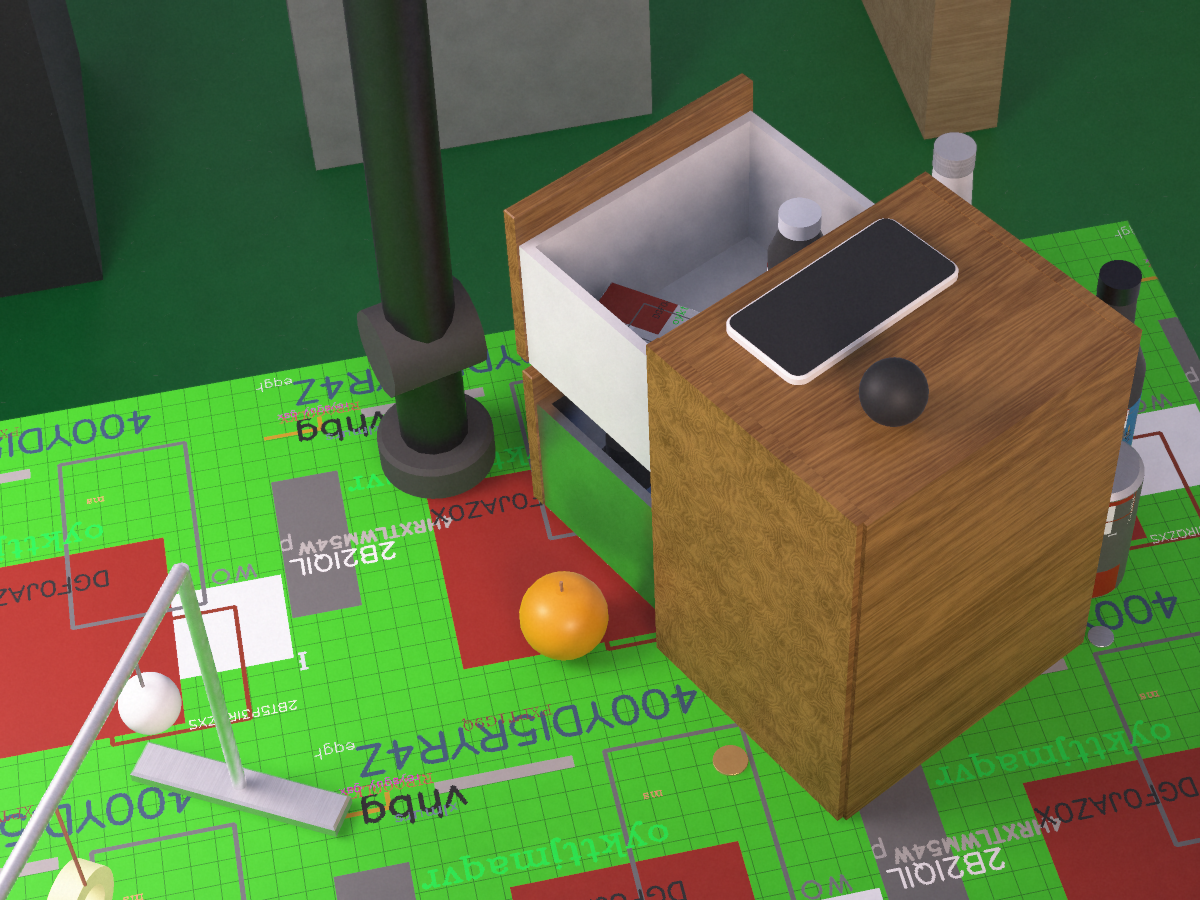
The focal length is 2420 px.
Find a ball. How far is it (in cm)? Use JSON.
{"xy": [150, 703], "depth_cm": 152.3}
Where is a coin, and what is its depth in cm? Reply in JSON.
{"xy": [1100, 636], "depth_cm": 180.0}
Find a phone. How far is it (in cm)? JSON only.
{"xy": [841, 301], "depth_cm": 157.1}
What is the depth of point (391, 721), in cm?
177.7
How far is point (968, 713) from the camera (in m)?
1.737
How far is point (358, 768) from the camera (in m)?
1.751
